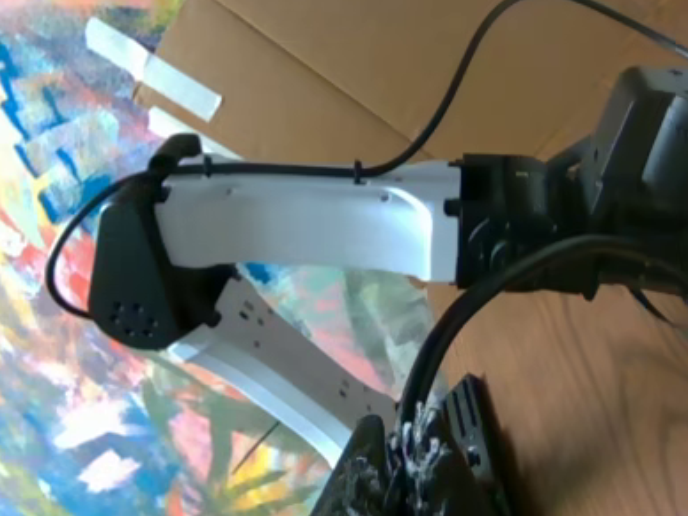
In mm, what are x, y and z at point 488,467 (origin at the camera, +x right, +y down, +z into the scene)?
(146, 209, 569)

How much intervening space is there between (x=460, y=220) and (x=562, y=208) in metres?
0.062

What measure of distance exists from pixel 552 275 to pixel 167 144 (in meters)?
0.243

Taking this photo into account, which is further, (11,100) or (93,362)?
(93,362)

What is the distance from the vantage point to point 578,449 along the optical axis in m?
0.511

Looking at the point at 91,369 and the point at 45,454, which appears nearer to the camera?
the point at 91,369

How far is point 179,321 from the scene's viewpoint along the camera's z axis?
369mm

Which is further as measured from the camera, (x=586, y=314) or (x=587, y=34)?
(x=587, y=34)

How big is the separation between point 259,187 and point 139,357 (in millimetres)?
993

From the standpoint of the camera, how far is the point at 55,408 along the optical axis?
1278 millimetres

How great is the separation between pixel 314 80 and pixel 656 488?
0.742 metres

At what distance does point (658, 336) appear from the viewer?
1.634ft

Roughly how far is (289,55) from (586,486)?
73.4 cm

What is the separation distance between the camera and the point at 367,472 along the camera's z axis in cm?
7.3

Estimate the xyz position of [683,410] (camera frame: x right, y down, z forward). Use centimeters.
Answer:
(26.9, 12.1, 43.5)

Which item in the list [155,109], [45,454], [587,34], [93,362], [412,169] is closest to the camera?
[412,169]

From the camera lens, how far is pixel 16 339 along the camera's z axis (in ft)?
3.957

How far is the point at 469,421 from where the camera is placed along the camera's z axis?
64.9 cm

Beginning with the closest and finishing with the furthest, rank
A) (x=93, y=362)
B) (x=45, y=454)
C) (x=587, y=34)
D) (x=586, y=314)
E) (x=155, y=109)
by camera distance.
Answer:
(x=586, y=314) < (x=587, y=34) < (x=155, y=109) < (x=93, y=362) < (x=45, y=454)

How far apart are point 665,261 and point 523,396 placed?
1.201 feet

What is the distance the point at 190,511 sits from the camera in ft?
4.580

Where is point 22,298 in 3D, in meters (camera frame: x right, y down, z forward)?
(-0.623, 0.079, 1.165)

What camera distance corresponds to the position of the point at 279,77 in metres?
0.931
